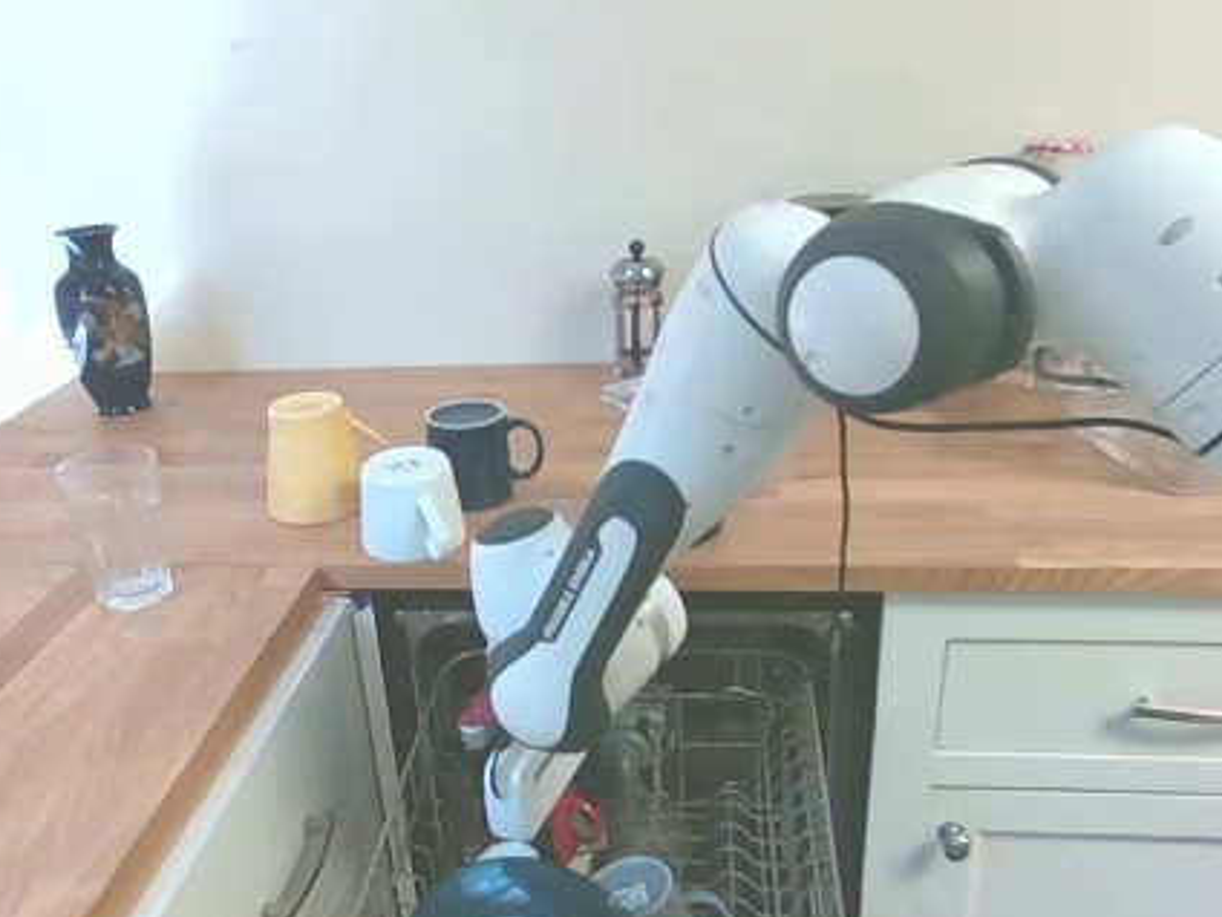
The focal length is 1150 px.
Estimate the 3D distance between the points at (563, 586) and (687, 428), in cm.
14.0
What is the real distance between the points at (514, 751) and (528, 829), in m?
0.066
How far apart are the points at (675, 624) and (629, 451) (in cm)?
20.7
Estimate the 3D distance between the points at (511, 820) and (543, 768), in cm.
5.4
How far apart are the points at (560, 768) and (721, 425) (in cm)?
41.2
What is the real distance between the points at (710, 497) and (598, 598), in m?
0.102
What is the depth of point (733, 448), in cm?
71.2
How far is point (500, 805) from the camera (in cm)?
94.0
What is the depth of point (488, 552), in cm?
90.2
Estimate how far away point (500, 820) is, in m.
0.946
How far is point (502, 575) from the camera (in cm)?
90.2
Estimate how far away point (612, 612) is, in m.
0.758
